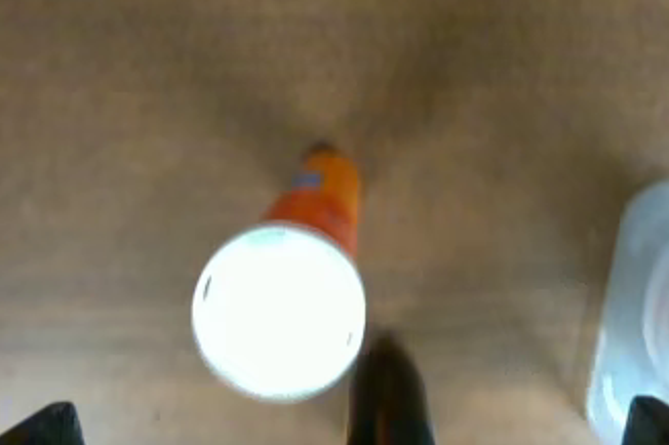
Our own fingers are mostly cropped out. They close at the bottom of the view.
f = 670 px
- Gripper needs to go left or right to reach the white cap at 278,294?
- To line up with the white cap at 278,294, the gripper must shift left.
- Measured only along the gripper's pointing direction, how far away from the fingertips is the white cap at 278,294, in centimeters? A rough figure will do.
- The white cap at 278,294 lies ahead of the gripper tips, along the gripper axis, by 4 cm.
